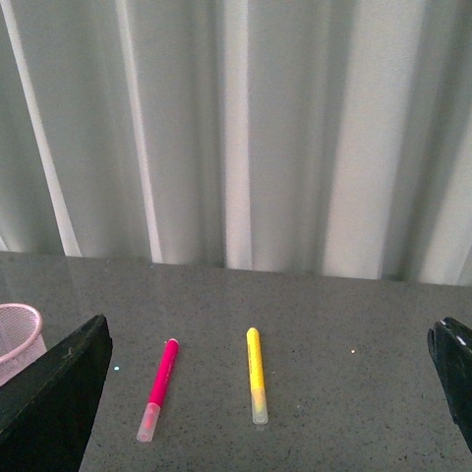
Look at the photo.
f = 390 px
Report the horizontal and vertical correction that brings the gripper in line with the pink pen. Measure in millimeters. Reply in plain English.
Answer: Lining up the fingers on the pink pen means moving them 87 millimeters left and 288 millimeters down.
how far forward along the gripper's axis is the pink pen relative to the finger tips
Measure in millimeters. Reply in plain English.
Answer: Along the gripper's pointing direction, the pink pen lies ahead of the fingertips by 231 millimeters.
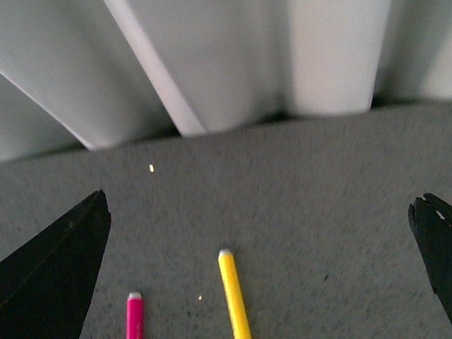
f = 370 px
Report the horizontal and vertical correction that brings the gripper in line with the pink pen. Measure in millimeters. Reply in plain English.
Answer: Lining up the fingers on the pink pen means moving them 103 millimeters left and 293 millimeters down.
how far forward along the gripper's axis is the pink pen relative to the finger tips
Measure in millimeters. Reply in plain English.
Answer: Along the gripper's pointing direction, the pink pen lies ahead of the fingertips by 169 millimeters.
